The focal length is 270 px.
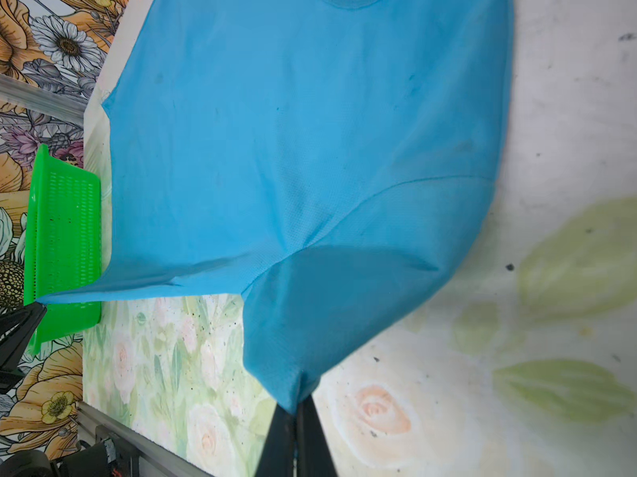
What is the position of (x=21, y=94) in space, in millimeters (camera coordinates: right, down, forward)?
(-749, -342, 627)

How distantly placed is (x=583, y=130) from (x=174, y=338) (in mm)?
361

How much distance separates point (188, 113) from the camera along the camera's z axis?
29.6 centimetres

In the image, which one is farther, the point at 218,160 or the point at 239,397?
the point at 218,160

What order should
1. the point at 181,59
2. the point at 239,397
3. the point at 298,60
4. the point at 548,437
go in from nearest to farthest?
the point at 548,437 < the point at 298,60 < the point at 239,397 < the point at 181,59

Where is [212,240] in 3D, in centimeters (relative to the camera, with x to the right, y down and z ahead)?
(-10.4, 0.3, 25.0)

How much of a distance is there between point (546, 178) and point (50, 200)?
67.4 cm

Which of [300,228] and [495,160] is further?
[300,228]

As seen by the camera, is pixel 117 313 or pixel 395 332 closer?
pixel 395 332

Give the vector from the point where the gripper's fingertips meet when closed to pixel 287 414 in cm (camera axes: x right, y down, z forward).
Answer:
(0.0, -0.7, -1.6)

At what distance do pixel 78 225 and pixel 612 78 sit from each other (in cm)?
68.8

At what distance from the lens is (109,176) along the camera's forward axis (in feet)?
1.675

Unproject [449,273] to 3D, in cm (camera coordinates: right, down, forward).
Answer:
(5.8, 1.5, 12.5)

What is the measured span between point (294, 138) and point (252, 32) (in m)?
0.113

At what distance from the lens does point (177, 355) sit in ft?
0.958

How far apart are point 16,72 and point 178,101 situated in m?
0.666

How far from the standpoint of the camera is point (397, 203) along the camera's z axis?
13.7 cm

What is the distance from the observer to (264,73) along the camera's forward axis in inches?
8.52

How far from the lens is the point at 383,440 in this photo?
0.482 ft

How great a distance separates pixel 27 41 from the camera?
0.548 m

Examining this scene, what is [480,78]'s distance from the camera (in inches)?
4.94

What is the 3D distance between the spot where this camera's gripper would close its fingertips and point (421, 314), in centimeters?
8.2

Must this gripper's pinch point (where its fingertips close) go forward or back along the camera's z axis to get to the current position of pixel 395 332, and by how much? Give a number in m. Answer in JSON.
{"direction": "forward", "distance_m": 0.057}

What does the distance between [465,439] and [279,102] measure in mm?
220

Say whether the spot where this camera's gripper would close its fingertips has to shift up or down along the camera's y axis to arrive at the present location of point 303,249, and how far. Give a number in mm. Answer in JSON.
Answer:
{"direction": "up", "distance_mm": 48}

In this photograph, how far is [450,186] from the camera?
0.126 metres

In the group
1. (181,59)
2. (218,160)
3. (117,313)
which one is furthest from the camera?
(117,313)
